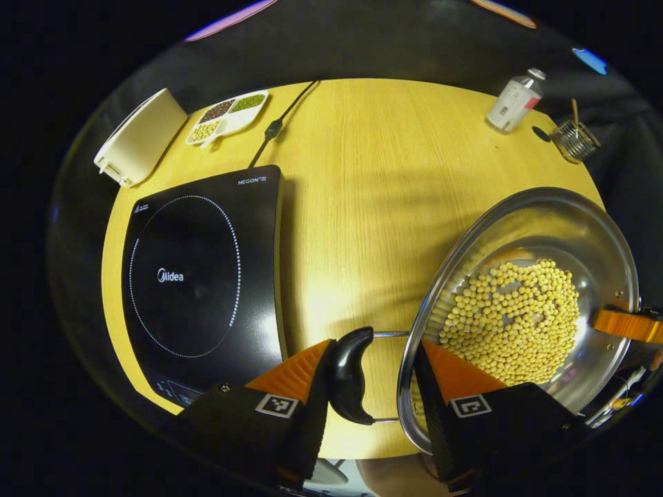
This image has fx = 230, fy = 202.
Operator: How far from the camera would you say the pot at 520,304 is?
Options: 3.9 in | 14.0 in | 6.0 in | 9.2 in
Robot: 6.0 in
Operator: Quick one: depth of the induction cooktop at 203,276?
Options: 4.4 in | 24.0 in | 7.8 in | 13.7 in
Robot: 7.8 in
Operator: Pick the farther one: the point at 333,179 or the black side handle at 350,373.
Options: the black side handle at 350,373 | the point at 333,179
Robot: the point at 333,179
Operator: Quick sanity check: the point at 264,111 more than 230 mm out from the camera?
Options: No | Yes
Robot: Yes
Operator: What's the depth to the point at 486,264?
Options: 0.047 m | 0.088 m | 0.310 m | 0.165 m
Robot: 0.165 m
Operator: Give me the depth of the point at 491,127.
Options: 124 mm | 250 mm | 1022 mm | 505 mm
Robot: 250 mm
